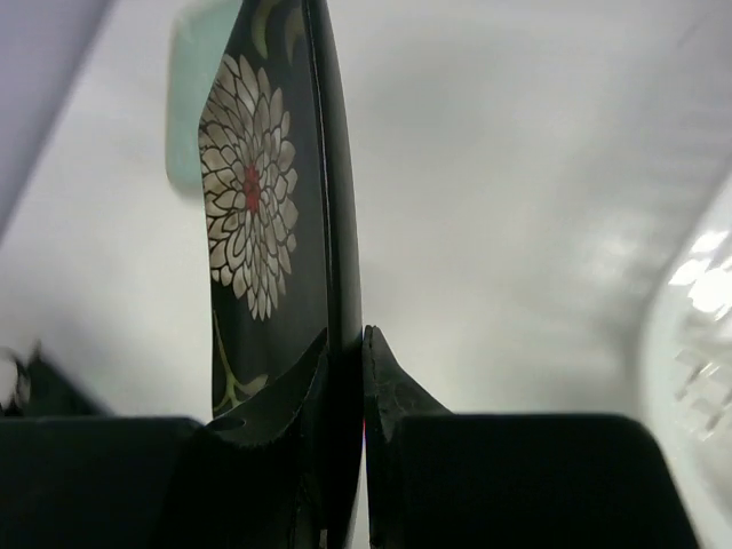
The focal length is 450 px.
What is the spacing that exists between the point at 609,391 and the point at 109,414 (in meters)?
0.455

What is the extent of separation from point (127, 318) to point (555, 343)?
411 millimetres

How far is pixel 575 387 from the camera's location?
0.309 metres

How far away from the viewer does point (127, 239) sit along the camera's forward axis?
1.602ft

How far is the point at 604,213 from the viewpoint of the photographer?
0.323m

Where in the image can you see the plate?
(257,206)

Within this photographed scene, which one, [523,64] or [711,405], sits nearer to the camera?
[711,405]

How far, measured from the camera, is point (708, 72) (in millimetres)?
316

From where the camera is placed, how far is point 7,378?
0.485m

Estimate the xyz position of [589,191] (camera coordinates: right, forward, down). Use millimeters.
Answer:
(162, 329, -63)

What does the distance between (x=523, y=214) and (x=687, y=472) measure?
0.199 m

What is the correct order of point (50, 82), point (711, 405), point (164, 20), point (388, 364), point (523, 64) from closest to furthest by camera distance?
point (388, 364)
point (711, 405)
point (523, 64)
point (164, 20)
point (50, 82)

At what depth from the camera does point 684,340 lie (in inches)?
11.42

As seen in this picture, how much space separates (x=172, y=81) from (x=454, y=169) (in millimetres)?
327

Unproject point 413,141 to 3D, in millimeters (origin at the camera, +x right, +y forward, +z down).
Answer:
(39, 387, -117)

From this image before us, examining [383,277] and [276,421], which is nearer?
[276,421]

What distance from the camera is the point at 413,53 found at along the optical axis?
40.3cm

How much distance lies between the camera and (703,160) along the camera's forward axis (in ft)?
1.006
